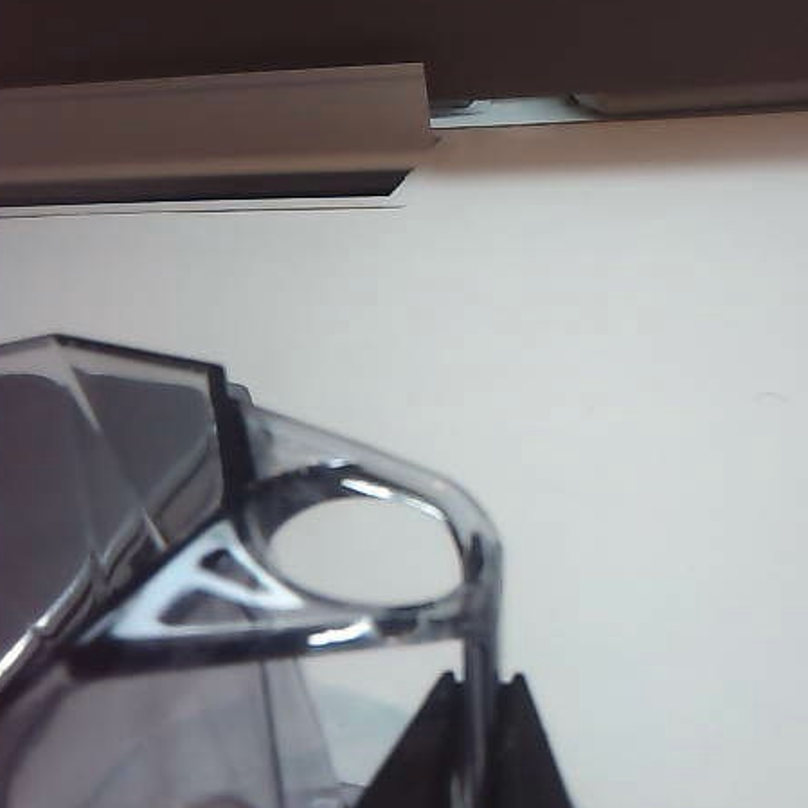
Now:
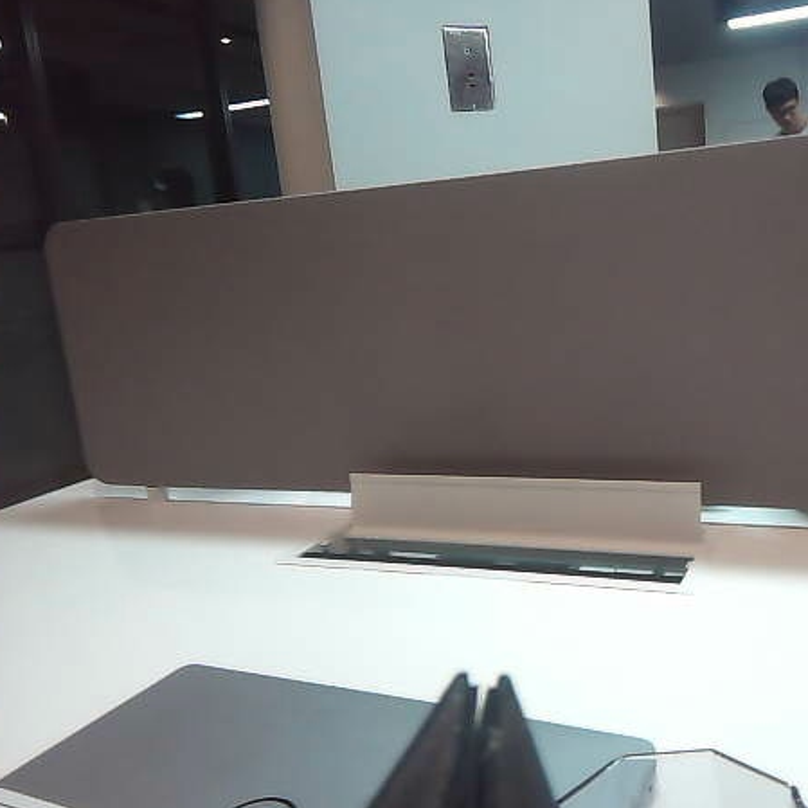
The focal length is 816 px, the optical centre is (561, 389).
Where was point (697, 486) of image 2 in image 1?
[419, 69]
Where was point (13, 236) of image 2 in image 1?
out of view
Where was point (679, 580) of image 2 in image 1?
[388, 192]
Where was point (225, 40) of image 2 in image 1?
out of view
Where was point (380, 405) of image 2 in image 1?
out of view
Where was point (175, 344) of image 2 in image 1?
out of view
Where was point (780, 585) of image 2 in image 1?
[521, 187]
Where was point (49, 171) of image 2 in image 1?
out of view
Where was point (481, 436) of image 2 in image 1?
[114, 21]
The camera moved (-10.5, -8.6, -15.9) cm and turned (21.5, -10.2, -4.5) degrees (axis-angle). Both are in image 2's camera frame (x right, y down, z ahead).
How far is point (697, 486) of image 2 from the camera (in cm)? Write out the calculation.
In image 1: (419, 69)
Lens distortion: small
Without the rotation = (419, 69) rotated by (-21.5, 10.2, 4.5) degrees = (584, 389)
Shift in x = 584 − 697 = -113 px
Pixels from centre = 584 − 561 = 23 px
Depth = (focal length × move right − pixels from centre × move ahead) / shift = (816 × (-10.5) − 23 × (-15.9)) / (-113) = (-8568 − (-365.7)) / (-113) = -8202.3 / (-113) = 72.6 cm
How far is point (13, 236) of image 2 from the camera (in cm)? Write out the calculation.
In image 1: out of view, so can't triangulate
Estimated depth ≈ 275.3 cm
